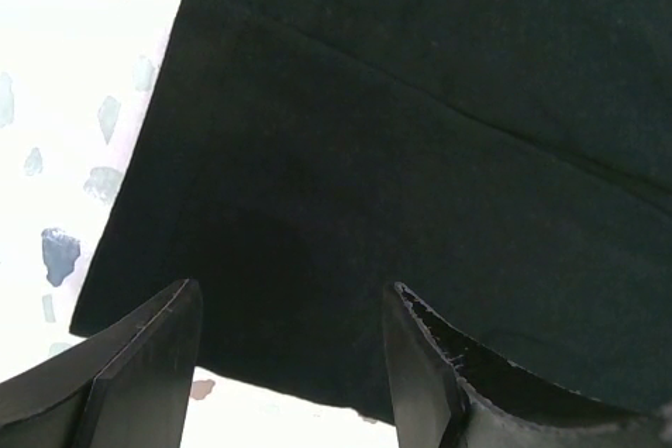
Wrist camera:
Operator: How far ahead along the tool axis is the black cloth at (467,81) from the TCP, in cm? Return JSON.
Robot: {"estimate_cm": 8}
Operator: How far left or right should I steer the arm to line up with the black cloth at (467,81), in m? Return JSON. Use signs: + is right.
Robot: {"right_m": 0.06}
